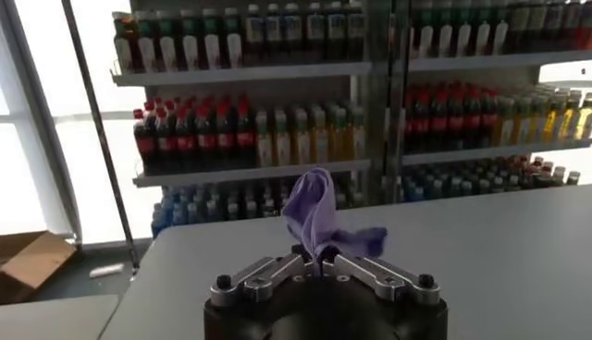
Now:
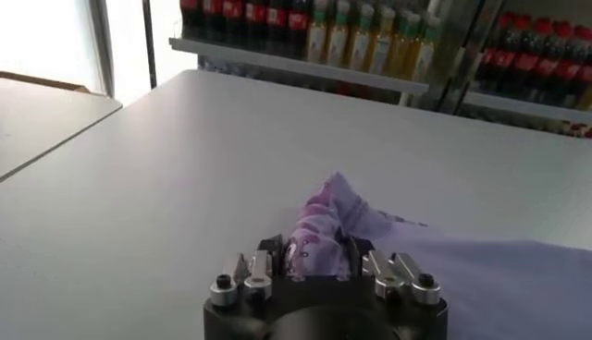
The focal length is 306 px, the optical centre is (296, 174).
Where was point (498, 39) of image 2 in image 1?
[411, 110]
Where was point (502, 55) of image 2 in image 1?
[420, 123]
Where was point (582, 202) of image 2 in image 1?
[506, 266]
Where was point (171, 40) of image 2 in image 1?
[135, 180]
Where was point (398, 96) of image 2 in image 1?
[349, 174]
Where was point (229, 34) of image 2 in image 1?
[187, 162]
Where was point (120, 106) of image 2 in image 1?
[116, 297]
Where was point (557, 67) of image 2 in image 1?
[464, 121]
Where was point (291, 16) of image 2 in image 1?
[239, 136]
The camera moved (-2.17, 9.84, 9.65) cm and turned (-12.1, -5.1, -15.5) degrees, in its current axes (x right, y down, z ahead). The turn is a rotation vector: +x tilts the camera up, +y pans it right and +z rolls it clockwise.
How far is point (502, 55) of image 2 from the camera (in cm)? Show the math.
Match in image 1: (420, 123)
Lens distortion: small
Without the rotation = (420, 123) rotated by (12.1, 5.1, 15.5) degrees = (479, 93)
Parallax in y = 93 - 55 = 38 px
Pixels from centre = 93 - 174 = -81 px
Depth = (focal length · move down - pixels from centre · move ahead) / parallax = (306 · 9.84 - (-81) · 9.65) / 38 = (3011.04 - (-781.65)) / 38 = 3792.69 / 38 = 99.8 cm
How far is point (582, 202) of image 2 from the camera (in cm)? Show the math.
Match in image 1: (506, 266)
Lens distortion: small
Without the rotation = (506, 266) rotated by (12.1, 5.1, 15.5) degrees = (510, 259)
Parallax in x = 510 - 582 = -72 px
Pixels from centre = 510 - 296 = 214 px
Depth = (focal length · move right - pixels from centre · move ahead) / parallax = (306 · (-2.17) - 214 · 9.65) / (-72) = (-664.02 - 2065.1) / (-72) = -2729.12 / (-72) = 37.9 cm
